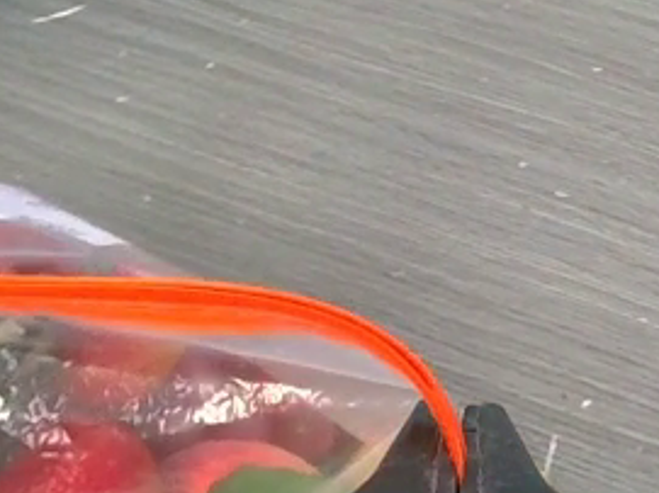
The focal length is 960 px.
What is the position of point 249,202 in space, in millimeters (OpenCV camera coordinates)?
(-33, -18, 422)

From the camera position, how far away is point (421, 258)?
1.300ft

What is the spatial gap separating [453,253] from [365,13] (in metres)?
0.13

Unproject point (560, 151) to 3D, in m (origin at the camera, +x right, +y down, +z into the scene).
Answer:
(0.099, -0.041, 0.404)

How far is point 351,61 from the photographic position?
0.44 meters

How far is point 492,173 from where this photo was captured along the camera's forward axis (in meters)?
0.41

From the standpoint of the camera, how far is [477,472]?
109mm

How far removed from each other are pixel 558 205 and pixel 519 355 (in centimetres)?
6.8

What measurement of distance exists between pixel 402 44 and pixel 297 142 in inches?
2.63

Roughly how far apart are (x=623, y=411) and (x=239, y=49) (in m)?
0.24

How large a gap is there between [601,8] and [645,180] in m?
0.09

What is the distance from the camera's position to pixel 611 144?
1.316 ft

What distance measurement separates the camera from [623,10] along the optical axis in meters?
0.43

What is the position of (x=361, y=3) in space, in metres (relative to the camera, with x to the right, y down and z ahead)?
(0.016, -0.113, 0.455)

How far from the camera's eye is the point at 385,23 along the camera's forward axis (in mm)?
448

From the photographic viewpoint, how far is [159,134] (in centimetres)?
44.6

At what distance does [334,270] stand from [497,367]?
8.0 centimetres

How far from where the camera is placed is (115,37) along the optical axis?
47.3cm
